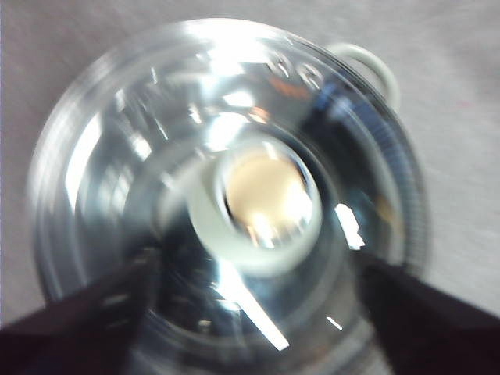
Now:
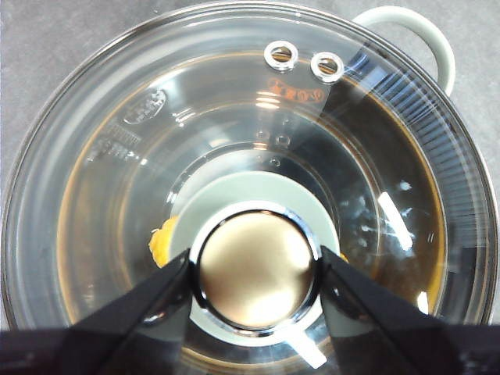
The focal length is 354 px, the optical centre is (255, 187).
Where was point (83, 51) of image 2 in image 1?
[86, 57]
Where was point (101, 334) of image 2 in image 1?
on the gripper
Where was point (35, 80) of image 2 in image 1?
[37, 76]
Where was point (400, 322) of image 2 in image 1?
on the gripper
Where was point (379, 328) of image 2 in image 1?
on the gripper
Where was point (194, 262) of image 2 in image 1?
moved
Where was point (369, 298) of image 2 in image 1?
on the gripper
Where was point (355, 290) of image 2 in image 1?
on the gripper
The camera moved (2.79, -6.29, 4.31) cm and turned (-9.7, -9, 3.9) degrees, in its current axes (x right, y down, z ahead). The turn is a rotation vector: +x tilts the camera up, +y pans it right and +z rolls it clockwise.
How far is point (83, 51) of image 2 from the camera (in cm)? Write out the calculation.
Same point in image 1: (86, 57)
Lens distortion: small
With the camera's turn undone = (86, 57) rotated by (9.7, 9, -3.9) degrees = (130, 5)
Shift in x = 130 − 83 = 47 px
Pixels from centre = 130 − 255 = -125 px
Depth = (focal length × move right − pixels from centre × move ahead) / shift = (354 × 2.79 − (-125) × 4.31) / 47 = (987.66 − (-538.75)) / 47 = 1526.41 / 47 = 32.5 cm
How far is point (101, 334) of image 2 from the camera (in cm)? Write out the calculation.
Same point in image 1: it moves with the camera, so can't triangulate
Depth by eye ≈ 6.7 cm
